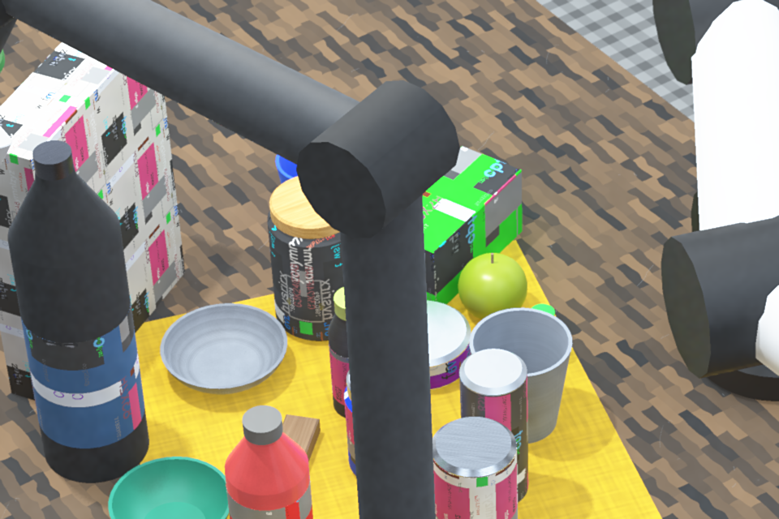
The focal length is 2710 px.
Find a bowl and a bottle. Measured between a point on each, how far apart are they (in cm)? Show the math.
Bowl: at (224, 348), depth ≈ 234.5 cm
Bottle: at (78, 323), depth ≈ 211.8 cm
Offset across the image ≈ 10.4 cm
Depth offset = 234.5 - 211.8 = 22.7 cm
Straight-line distance = √(offset across the image² + depth offset²) = √(10.4² + 22.7²) = 25.0 cm
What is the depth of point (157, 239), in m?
2.361
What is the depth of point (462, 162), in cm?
241.8
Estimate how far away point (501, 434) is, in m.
2.080
